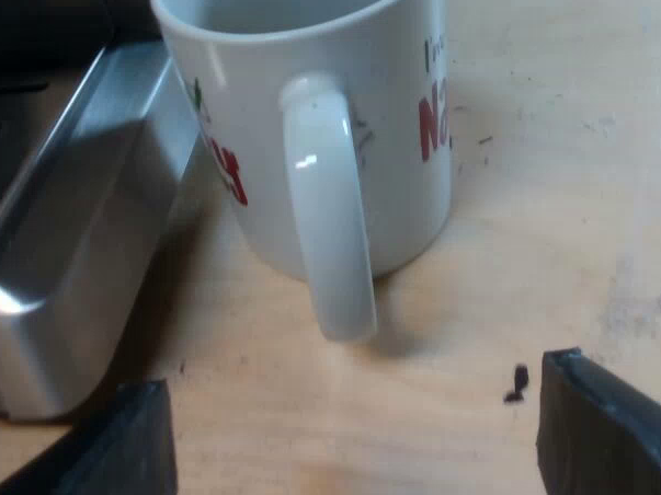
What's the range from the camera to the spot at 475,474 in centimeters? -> 18.0
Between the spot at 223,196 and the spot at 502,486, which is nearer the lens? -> spot at 502,486
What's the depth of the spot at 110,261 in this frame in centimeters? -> 20.3
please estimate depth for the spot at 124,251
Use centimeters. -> 21.1
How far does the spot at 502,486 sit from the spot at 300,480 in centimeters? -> 5.5
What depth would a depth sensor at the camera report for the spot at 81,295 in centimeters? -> 19.0
